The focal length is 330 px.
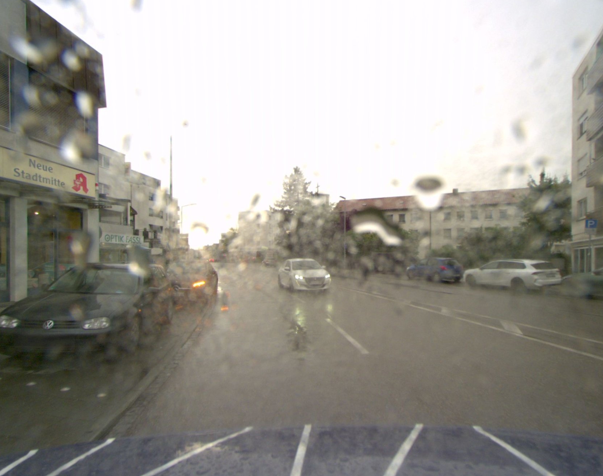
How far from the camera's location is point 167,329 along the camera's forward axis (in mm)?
7531

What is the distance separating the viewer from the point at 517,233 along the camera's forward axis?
3026cm

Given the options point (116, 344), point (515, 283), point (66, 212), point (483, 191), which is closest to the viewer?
point (116, 344)

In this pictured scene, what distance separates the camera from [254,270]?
34.8m

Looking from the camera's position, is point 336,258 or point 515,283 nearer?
point 515,283

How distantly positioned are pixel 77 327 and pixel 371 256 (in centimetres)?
3388

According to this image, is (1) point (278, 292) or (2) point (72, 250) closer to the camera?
(2) point (72, 250)

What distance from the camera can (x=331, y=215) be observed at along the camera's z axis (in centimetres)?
4263

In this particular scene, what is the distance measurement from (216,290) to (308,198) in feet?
132

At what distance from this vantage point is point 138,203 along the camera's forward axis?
5815 centimetres

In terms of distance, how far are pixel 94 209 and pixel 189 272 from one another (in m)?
4.07

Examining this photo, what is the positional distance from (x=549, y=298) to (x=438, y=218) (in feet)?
137

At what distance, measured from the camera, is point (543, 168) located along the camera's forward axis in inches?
1185

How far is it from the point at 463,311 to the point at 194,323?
7.04 m

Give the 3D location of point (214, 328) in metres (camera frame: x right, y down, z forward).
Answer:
(-2.07, 2.18, 7.83)

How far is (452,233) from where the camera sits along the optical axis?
49886mm

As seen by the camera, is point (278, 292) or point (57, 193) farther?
point (278, 292)

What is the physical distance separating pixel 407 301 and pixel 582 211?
64.4 feet

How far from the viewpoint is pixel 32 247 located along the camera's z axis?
11.6m

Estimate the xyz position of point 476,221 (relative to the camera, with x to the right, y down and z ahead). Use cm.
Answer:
(2621, -237, 4860)

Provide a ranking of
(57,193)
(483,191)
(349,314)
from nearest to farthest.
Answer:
(349,314)
(57,193)
(483,191)

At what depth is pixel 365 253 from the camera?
3697 centimetres

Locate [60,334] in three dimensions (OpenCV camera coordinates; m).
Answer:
(-3.19, 1.29, 4.38)
